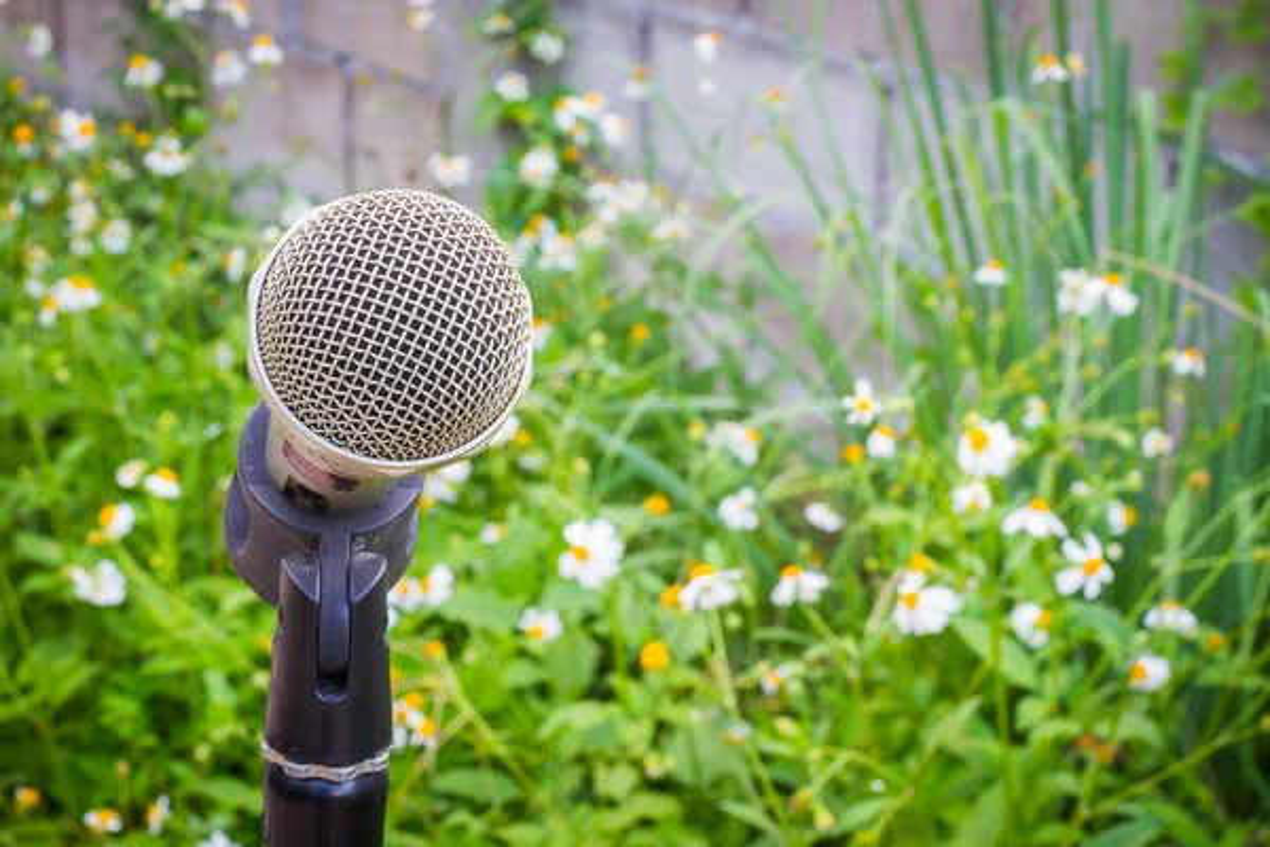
Let me know the depth of the microphone located at 384,344. 38.6 cm
what depth is point 293,651 at 41.9 cm
What's the depth of point 299,413 in this frame? 39.6 cm
Need depth of point 314,653 from the camera. 41.8 cm
Estimate how far from the lens point 441,375 is. 38.9 cm
